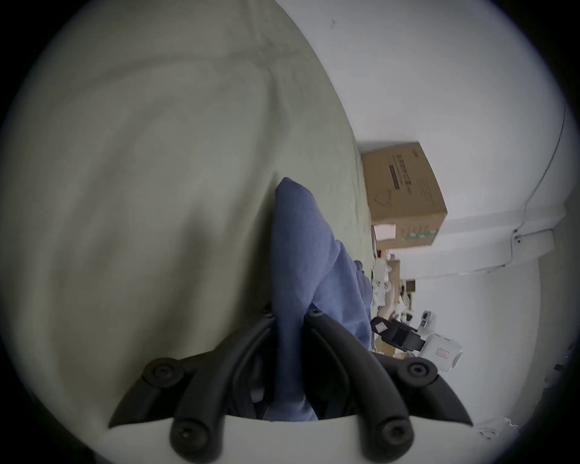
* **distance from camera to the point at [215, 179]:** 8.8 cm
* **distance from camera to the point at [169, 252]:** 6.4 cm
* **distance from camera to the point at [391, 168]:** 98.5 cm
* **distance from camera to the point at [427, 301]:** 248.9 cm
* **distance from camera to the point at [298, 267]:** 10.3 cm
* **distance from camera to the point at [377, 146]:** 108.3 cm
